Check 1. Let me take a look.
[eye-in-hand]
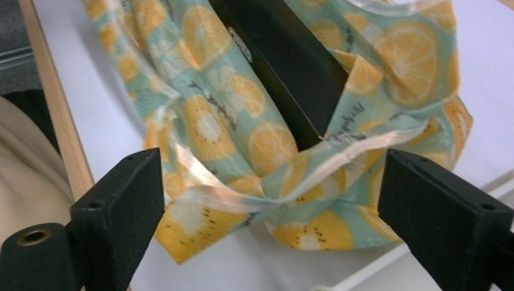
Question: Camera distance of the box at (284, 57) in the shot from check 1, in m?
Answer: 0.202 m.

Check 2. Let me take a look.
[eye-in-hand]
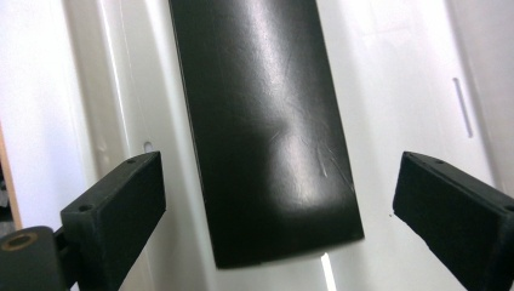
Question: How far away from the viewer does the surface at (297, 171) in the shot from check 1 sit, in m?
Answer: 0.151 m.

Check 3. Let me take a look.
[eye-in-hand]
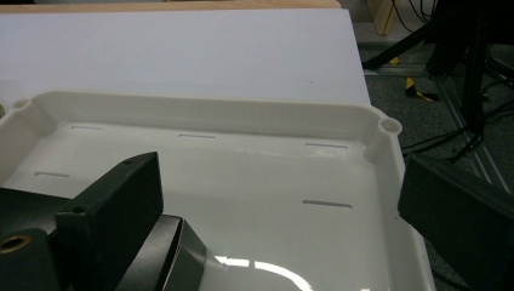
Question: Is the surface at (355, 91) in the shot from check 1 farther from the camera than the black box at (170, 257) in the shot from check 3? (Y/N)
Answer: Y.

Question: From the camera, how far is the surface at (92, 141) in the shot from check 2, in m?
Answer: 0.116 m.

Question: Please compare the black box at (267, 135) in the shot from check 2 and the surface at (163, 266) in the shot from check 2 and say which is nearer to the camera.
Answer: The black box at (267, 135) in the shot from check 2.

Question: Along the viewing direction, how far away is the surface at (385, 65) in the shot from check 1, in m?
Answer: 0.192 m.

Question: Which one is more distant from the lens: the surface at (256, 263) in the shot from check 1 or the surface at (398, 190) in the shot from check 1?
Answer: The surface at (256, 263) in the shot from check 1.

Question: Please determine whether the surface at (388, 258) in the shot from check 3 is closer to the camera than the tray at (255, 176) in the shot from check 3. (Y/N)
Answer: Y.

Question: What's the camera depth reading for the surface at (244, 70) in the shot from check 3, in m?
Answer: 0.303 m.

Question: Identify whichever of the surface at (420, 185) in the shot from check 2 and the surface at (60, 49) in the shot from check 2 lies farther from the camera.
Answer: The surface at (60, 49) in the shot from check 2.

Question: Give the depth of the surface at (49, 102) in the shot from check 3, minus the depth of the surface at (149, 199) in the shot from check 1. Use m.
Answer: 0.162 m.

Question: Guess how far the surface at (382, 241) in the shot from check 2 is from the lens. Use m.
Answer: 0.141 m.

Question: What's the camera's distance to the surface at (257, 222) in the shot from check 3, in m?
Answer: 0.189 m.

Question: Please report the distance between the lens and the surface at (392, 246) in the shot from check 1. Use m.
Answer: 0.190 m.

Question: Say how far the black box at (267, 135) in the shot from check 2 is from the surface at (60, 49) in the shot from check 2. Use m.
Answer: 0.121 m.

